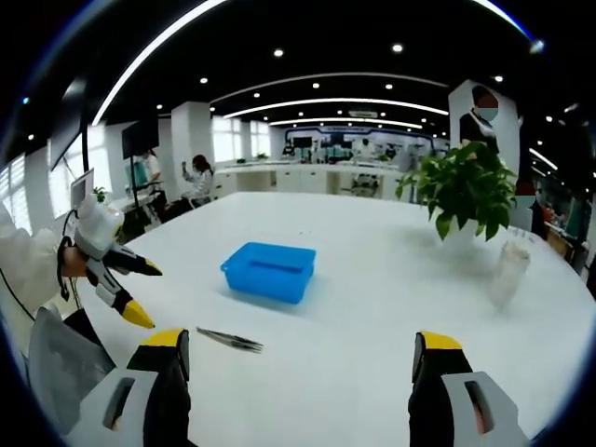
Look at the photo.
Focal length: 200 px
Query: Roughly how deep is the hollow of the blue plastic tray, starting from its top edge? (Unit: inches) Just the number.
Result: 1.9
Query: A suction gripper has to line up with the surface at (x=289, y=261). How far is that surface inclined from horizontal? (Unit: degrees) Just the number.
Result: 78
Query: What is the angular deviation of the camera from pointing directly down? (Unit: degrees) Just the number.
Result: 69
